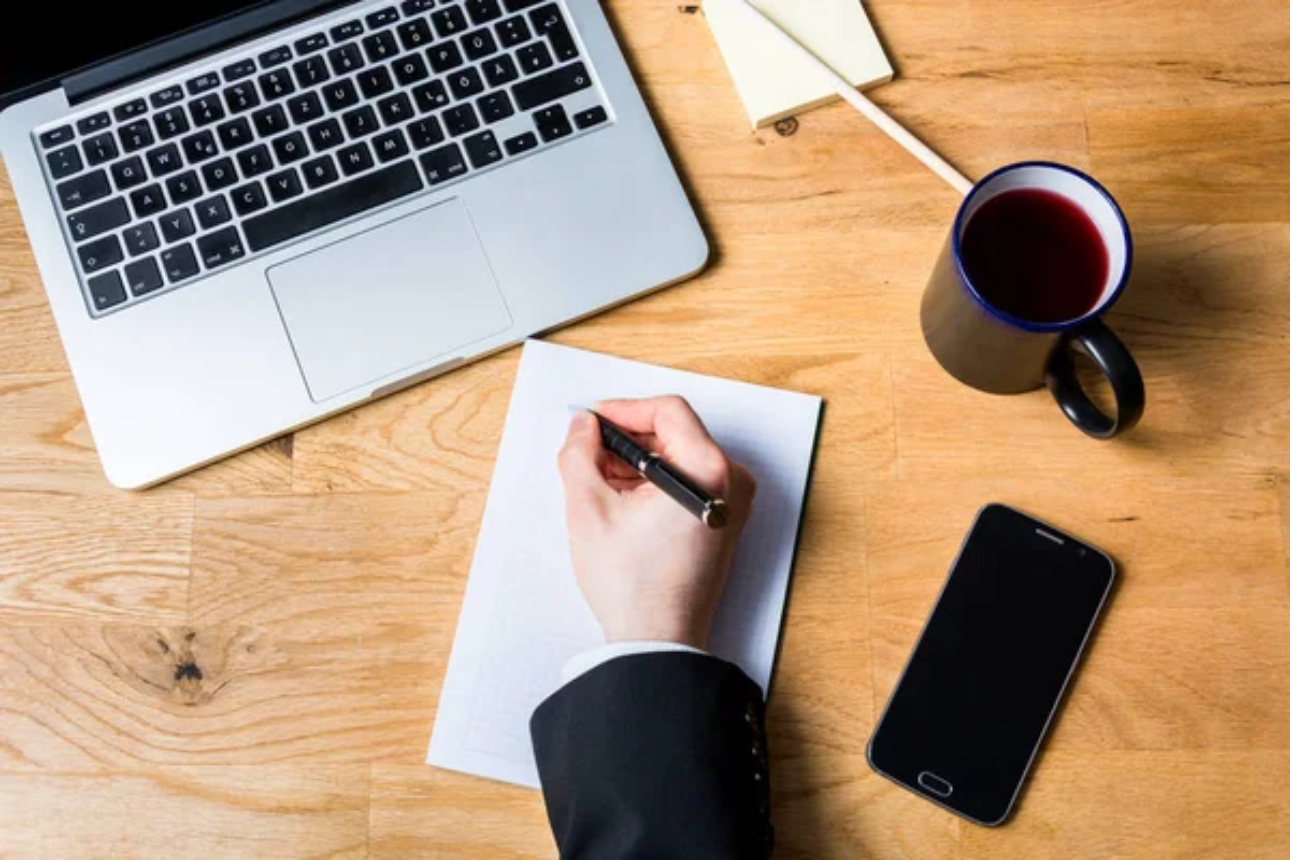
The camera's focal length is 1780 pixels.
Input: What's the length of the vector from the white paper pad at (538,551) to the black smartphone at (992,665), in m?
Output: 0.221 m
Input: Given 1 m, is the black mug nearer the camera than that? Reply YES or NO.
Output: YES
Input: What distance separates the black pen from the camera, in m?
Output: 0.818 m
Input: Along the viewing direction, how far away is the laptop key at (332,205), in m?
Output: 0.870 m
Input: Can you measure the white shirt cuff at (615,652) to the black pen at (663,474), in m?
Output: 0.085 m
